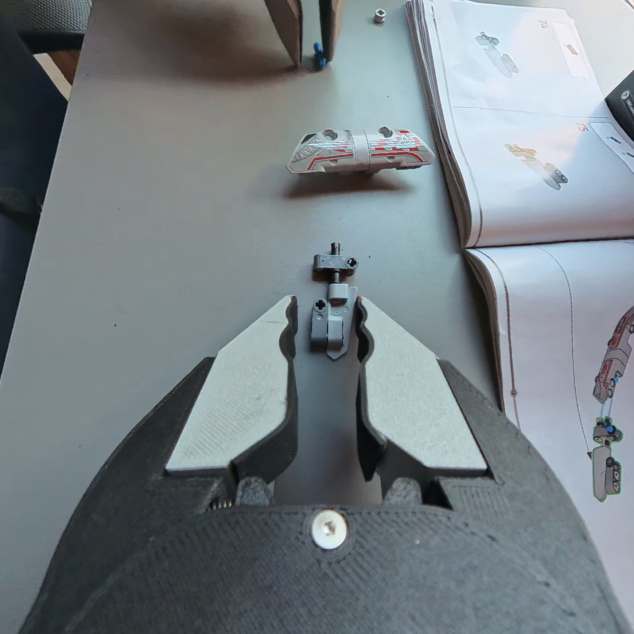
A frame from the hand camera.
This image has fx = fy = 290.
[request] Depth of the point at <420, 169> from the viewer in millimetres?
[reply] 183
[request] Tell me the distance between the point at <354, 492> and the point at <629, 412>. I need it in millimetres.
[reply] 151
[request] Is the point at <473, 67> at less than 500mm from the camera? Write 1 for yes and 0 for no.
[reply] 1
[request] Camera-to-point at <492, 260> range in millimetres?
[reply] 152
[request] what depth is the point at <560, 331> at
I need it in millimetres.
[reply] 146
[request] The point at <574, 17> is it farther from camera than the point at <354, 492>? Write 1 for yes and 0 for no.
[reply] 1
